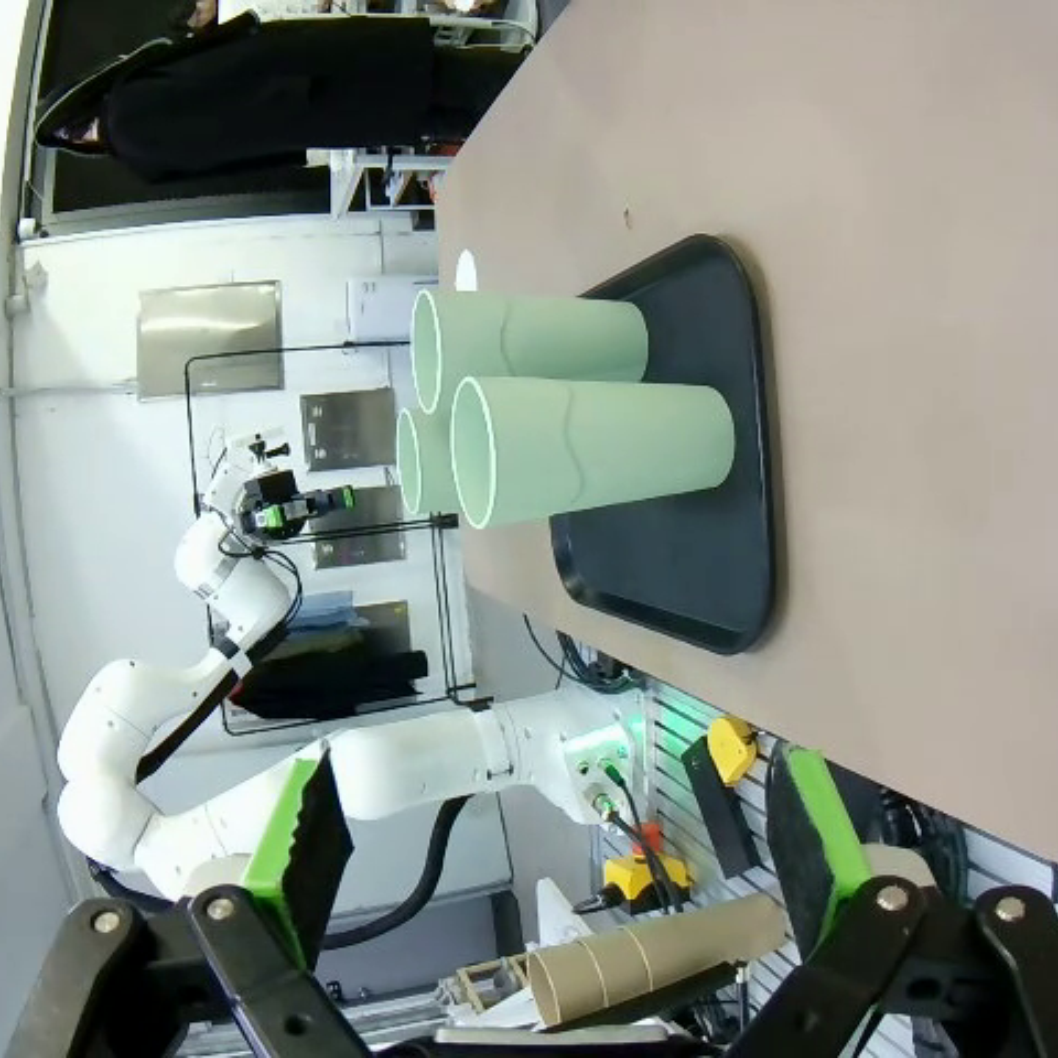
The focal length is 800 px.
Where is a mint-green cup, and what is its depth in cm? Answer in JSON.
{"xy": [543, 446], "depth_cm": 42.4}
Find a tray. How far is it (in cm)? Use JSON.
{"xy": [679, 567], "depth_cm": 56.0}
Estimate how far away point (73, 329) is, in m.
3.567
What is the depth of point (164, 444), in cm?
379.5
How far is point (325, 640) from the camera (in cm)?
408.6
